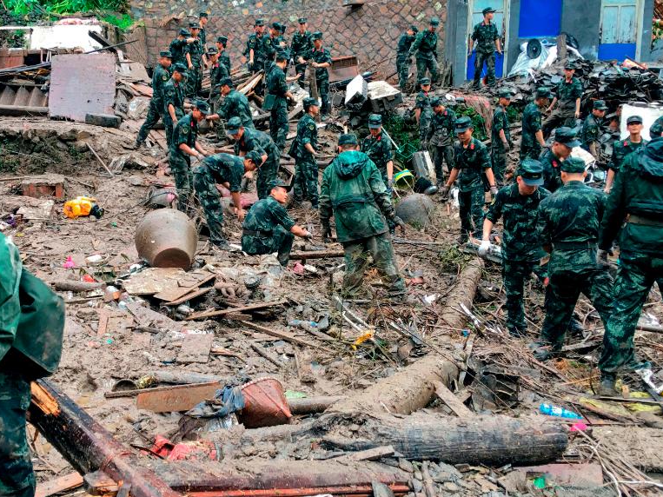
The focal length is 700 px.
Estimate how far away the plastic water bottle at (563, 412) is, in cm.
473.8
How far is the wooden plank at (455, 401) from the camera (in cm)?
462.1
